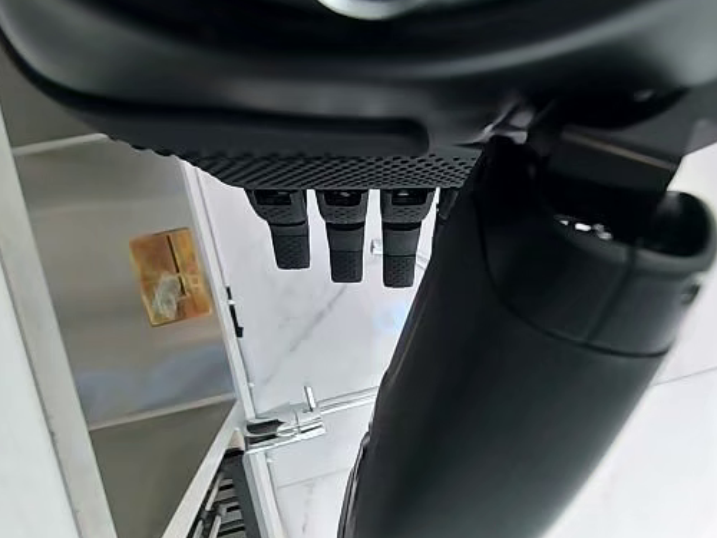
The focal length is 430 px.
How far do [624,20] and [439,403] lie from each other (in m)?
0.060

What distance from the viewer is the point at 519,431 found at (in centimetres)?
7.0

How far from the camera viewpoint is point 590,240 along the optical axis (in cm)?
5.6

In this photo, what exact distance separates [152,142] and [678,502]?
93.6 cm

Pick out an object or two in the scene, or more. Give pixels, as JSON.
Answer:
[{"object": "steel sink", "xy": [115, 336]}]

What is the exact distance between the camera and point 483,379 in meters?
0.069

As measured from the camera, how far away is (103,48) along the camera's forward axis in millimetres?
55

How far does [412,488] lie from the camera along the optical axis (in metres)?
0.079

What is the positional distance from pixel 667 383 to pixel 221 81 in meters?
0.827

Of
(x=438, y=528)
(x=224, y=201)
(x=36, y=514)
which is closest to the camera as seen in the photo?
(x=438, y=528)

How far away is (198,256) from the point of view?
0.543m

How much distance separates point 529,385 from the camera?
6.6 cm

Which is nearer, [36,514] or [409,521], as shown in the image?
[409,521]

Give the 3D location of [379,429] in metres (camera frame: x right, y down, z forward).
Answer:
(0.004, 0.032, 0.087)

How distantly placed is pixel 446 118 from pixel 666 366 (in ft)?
2.598

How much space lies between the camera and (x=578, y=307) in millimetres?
60

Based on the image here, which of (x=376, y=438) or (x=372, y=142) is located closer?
(x=372, y=142)

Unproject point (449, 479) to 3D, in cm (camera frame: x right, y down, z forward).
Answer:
(1.6, 3.7, 7.6)
